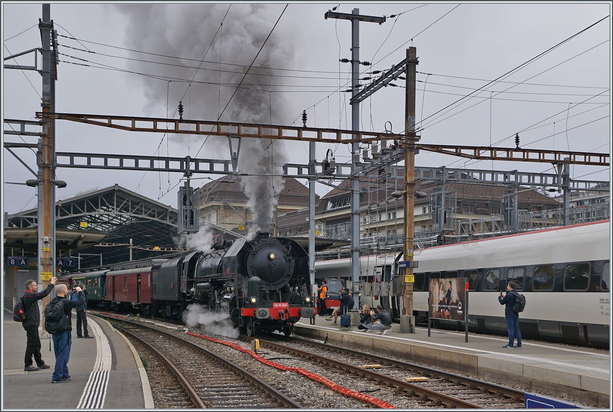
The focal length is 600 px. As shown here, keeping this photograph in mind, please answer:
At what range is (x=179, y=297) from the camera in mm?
24578

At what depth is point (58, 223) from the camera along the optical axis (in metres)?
51.8

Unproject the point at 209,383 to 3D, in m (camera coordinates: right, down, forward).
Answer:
(-1.73, 3.14, 10.61)

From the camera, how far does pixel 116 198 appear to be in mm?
45344

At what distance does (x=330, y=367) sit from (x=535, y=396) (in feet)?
25.7

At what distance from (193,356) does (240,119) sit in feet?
35.3

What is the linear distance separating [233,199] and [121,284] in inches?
415

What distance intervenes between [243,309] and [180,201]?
252 inches

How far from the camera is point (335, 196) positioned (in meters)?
59.0

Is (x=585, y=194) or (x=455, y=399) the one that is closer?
(x=455, y=399)

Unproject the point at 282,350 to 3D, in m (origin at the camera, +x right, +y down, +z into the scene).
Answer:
(-0.62, 3.71, 15.36)

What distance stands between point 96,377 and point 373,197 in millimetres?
46315

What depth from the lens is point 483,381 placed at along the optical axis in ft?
33.4

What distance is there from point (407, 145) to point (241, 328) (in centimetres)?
874

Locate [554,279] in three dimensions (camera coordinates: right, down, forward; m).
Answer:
(5.94, 1.77, 14.33)

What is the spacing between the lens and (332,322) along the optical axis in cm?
2283

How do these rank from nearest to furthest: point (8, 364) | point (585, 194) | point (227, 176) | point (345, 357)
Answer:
point (8, 364), point (345, 357), point (227, 176), point (585, 194)

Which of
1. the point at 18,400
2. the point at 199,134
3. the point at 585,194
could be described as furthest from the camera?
the point at 585,194

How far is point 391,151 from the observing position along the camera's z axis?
19.1 m

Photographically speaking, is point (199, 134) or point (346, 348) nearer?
point (346, 348)

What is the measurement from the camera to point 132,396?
8.33 meters

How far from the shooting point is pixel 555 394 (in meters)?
8.98

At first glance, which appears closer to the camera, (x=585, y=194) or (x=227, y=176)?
(x=227, y=176)
